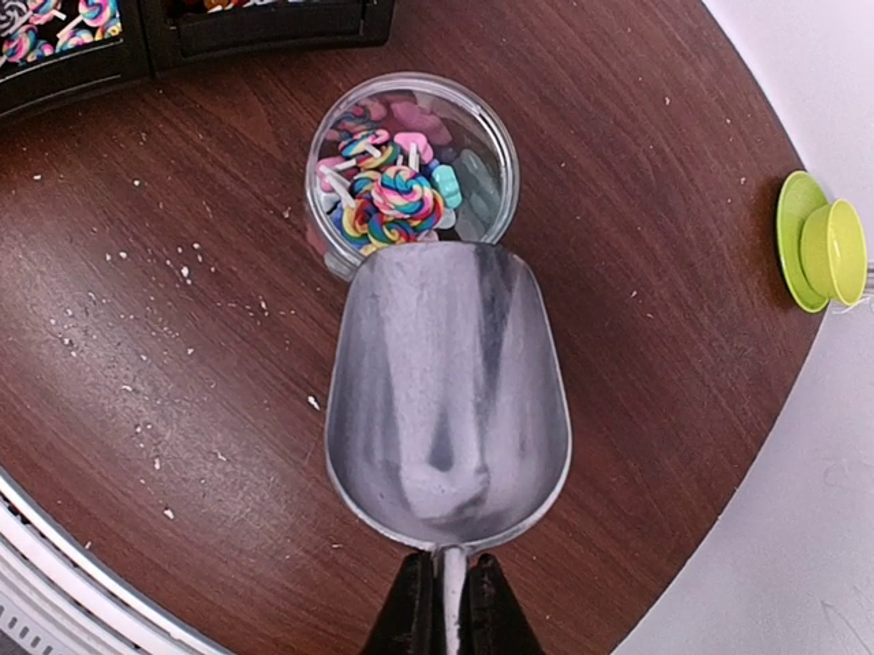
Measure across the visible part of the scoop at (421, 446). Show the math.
Physical size ~ 6.0 cm
Edges: (327, 446), (570, 446)
Size in pixels = 570 - 327 = 243 px
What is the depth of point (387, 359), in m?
0.11
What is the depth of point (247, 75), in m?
0.23
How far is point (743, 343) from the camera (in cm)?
37.0
